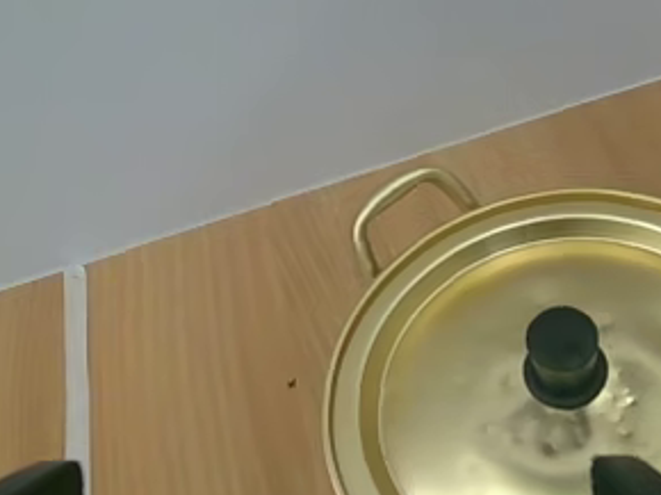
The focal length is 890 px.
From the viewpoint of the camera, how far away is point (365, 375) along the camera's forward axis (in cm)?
31.8

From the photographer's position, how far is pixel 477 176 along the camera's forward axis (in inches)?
18.17

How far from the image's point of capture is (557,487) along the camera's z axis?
10.64 inches

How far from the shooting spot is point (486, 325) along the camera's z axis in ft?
1.04

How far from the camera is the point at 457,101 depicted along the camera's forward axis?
458mm

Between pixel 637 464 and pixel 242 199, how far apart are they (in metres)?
0.39

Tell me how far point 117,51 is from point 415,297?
17.8cm

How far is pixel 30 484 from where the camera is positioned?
0.346 feet

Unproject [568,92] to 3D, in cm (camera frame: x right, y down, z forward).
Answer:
(12.8, -8.3, 46.6)

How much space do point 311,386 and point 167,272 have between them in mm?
116

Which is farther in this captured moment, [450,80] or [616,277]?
[450,80]

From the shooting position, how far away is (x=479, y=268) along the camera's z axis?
0.34 m

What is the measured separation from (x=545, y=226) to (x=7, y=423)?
27.7cm

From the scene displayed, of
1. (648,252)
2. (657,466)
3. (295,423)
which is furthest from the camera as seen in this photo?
(295,423)

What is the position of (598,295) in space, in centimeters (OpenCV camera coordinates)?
(9.7, 1.7, 31.2)

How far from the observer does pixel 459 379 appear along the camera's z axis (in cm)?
30.6

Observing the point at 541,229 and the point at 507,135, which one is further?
the point at 507,135

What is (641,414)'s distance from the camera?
27.7cm

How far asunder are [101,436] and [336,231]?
15.1 centimetres

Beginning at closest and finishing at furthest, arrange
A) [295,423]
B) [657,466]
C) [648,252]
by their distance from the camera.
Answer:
1. [657,466]
2. [648,252]
3. [295,423]

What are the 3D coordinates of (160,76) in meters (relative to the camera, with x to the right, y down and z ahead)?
(-0.076, -0.078, 0.418)

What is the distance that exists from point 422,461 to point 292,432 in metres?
0.11

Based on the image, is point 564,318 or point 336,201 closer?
point 564,318
